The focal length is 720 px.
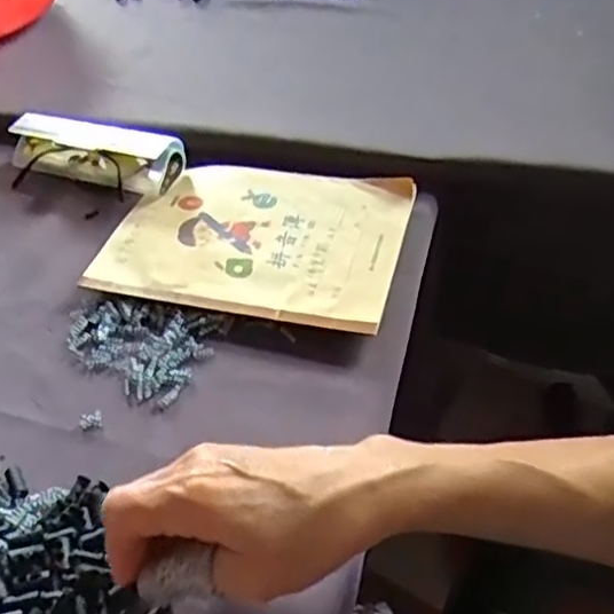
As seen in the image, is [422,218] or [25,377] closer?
[25,377]

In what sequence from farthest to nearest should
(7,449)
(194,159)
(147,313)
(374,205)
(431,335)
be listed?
(431,335) → (194,159) → (374,205) → (147,313) → (7,449)

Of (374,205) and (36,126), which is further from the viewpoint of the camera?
(36,126)

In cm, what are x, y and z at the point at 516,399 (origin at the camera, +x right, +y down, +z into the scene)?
(23.5, 10.4, 83.3)

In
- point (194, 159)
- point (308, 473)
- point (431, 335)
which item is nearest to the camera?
point (308, 473)

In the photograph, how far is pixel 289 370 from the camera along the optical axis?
17.59 inches

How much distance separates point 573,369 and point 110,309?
47.8 cm

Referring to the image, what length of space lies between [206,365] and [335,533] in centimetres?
17.9

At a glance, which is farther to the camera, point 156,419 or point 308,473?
point 156,419

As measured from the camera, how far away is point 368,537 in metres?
0.305

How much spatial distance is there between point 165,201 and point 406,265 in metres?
0.193

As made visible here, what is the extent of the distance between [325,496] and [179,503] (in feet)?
0.196

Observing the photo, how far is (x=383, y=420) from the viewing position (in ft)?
1.381

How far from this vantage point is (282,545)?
0.963ft

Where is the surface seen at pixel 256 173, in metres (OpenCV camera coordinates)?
(-0.040, -0.103, 0.551)

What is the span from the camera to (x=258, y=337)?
0.464 metres

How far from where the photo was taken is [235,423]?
1.403ft

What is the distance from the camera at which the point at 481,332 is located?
2.363 ft

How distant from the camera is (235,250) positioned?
1.651ft

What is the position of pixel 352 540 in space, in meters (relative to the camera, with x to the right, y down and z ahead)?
(0.018, 0.097, 0.302)

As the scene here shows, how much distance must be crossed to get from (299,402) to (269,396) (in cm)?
1.9

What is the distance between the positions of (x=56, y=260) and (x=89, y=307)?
0.199ft

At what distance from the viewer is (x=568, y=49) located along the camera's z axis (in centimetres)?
73.6
